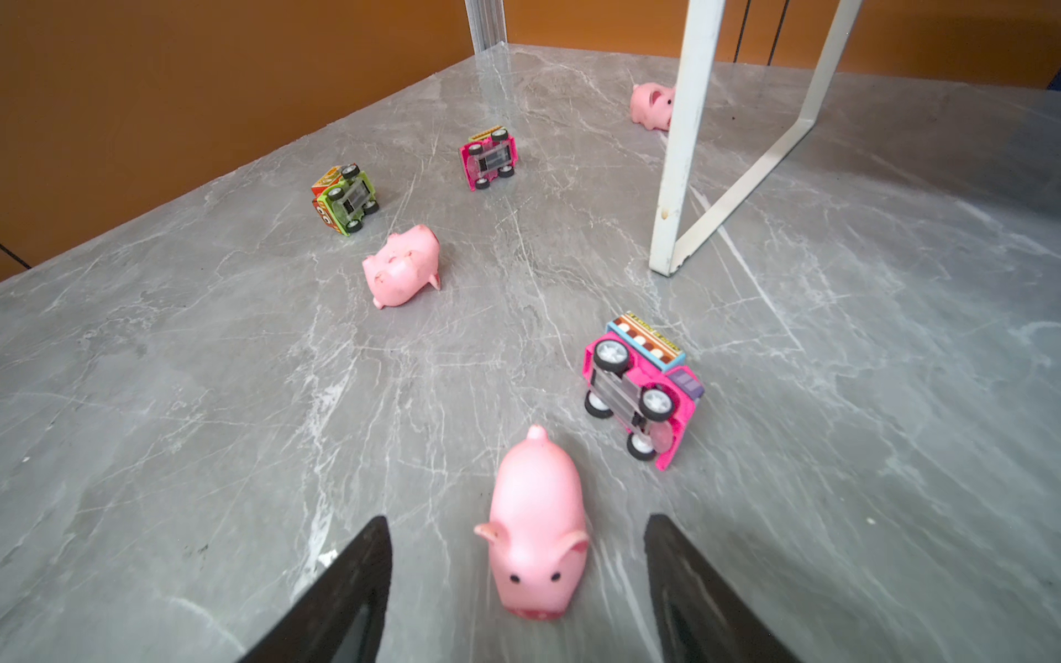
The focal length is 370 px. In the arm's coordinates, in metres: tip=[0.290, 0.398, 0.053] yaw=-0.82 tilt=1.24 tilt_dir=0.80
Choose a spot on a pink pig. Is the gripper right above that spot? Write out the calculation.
Pink pig: pixel (536, 535)
Going straight down, the gripper lands at: (522, 551)
Offset right in the image ≈ 0.004 m
Offset up in the image ≈ 0.004 m
Image right, in the arm's axes = (cos(yaw), sin(yaw)) = (cos(-0.82), sin(-0.82)) = (0.682, -0.731)
Image up, in the arm's axes = (-sin(yaw), cos(yaw)) = (0.731, 0.682)
Move = offset right × image right + offset up × image up = 0.004 × (0.682, -0.731) + 0.004 × (0.731, 0.682) = (0.006, 0.000) m
Goal = tip + move = (0.290, 0.398) + (0.006, 0.000) = (0.296, 0.398) m
Distance to move = √(0.006² + 0.000²) = 0.006 m
Lined up (within 0.02 m)? 0.006 < 0.02, so yes
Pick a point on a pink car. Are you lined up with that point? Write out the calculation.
Pink car: pixel (642, 388)
Going straight down, the gripper lands at: (522, 551)
Offset right in the image ≈ 0.044 m
Offset up in the image ≈ 0.045 m
Image right, in the arm's axes = (cos(yaw), sin(yaw)) = (cos(-0.82), sin(-0.82)) = (0.682, -0.731)
Image up, in the arm's axes = (-sin(yaw), cos(yaw)) = (0.731, 0.682)
Move = offset right × image right + offset up × image up = 0.044 × (0.682, -0.731) + 0.045 × (0.731, 0.682) = (0.063, -0.001) m
Goal = tip + move = (0.290, 0.398) + (0.063, -0.001) = (0.353, 0.397) m
Distance to move = √(0.063² + (-0.001)²) = 0.063 m
Lined up (within 0.02 m)? 0.063 ≥ 0.02, so no
